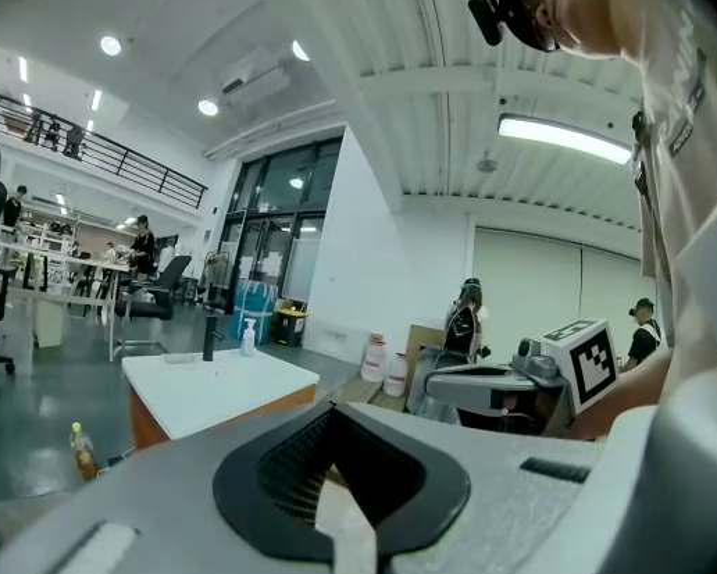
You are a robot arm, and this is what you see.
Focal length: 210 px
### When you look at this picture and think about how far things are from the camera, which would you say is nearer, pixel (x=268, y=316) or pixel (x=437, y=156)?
Pixel (x=437, y=156) is in front.

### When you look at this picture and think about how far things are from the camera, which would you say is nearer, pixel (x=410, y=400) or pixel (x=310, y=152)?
Pixel (x=410, y=400) is in front.

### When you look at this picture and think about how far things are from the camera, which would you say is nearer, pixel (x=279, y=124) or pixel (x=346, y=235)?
Pixel (x=346, y=235) is in front.

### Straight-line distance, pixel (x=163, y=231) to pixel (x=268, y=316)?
Straight line: 22.0 ft.

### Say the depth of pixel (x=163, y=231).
18.4 ft.

